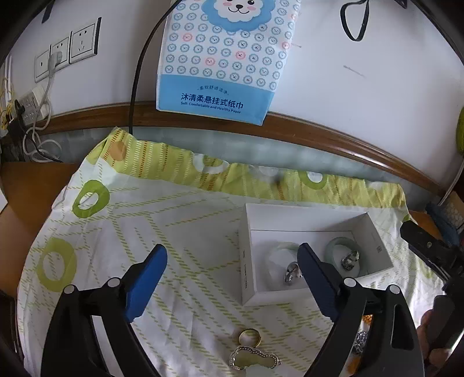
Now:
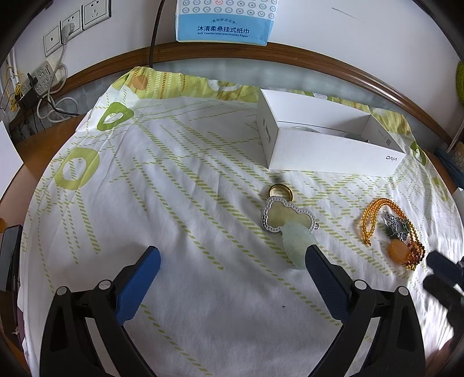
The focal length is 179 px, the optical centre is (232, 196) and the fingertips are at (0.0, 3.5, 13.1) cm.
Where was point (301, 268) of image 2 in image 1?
out of view
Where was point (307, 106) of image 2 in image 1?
[296, 218]
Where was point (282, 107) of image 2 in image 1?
[268, 221]
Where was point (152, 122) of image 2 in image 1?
[126, 220]
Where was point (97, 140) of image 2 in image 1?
[72, 231]
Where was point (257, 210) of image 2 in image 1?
[226, 351]
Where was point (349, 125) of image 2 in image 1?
[340, 225]
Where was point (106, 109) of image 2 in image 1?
[81, 189]
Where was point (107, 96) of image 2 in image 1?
[81, 173]
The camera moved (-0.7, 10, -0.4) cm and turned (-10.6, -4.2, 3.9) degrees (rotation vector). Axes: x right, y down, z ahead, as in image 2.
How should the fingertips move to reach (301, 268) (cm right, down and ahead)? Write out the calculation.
Match in image 1: out of view, so can't triangulate
Depth by eye ≈ 11.0 cm
Right of the camera ≈ 4.8 cm
Down from the camera ≈ 5.0 cm
From the fingertips = (right, down, depth) - fingertips = (4.8, 5.0, 11.0) - (0.0, 3.5, 13.1) = (4.8, 1.5, -2.1) cm
Between the fingers? maybe
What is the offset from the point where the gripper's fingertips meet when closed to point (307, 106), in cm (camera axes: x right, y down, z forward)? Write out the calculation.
Match in image 1: (296, 218)
Lens distortion: too large to triangulate
Depth by eye ≈ 19.9 cm
Right of the camera ≈ 9.9 cm
Down from the camera ≈ -11.9 cm
From the fingertips = (right, down, depth) - fingertips = (9.9, -11.9, 19.9) - (0.0, 3.5, 13.1) = (9.9, -15.4, 6.8) cm
Between the fingers? no
